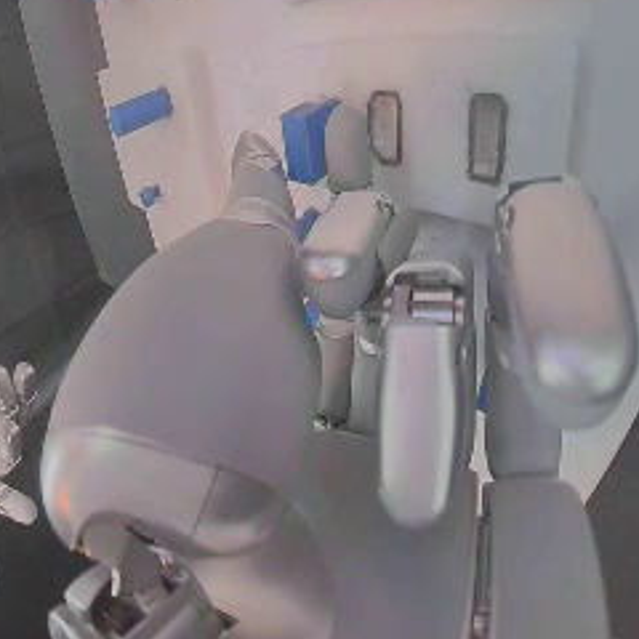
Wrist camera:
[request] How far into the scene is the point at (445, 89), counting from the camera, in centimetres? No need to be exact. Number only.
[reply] 10
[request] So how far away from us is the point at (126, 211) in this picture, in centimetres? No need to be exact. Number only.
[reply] 38
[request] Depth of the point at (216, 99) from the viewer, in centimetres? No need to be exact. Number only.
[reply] 18
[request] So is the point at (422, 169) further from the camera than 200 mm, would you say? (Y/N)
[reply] N
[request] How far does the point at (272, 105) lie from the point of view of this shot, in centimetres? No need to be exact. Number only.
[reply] 16
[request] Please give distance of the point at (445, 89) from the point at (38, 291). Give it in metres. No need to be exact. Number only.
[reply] 1.41
